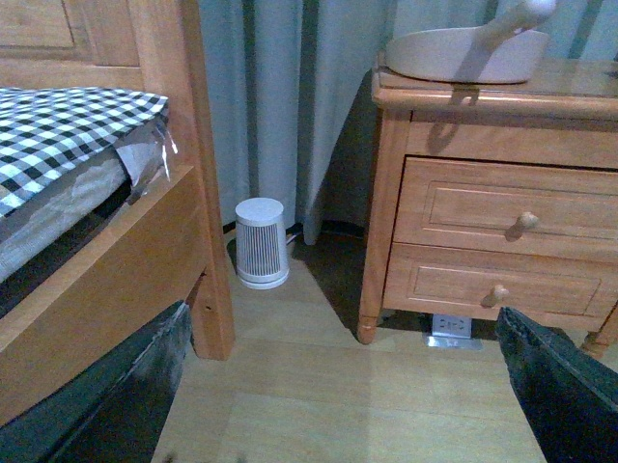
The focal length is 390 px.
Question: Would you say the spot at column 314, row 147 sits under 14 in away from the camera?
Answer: No.

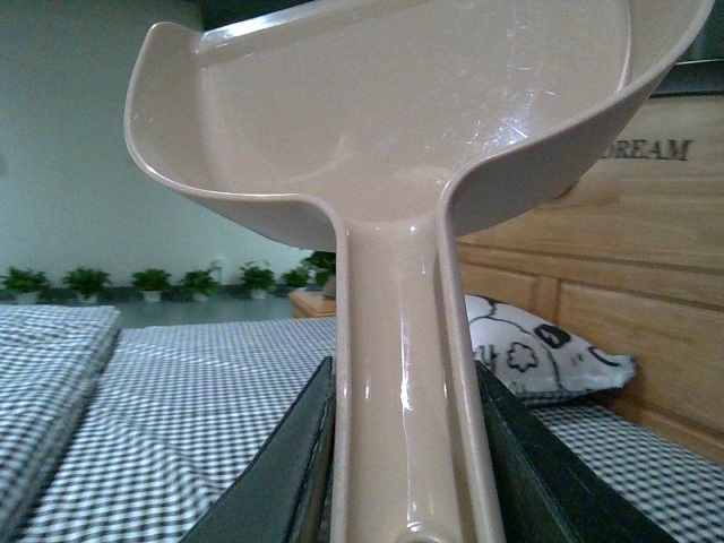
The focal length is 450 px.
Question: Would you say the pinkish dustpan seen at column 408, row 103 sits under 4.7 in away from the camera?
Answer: No.

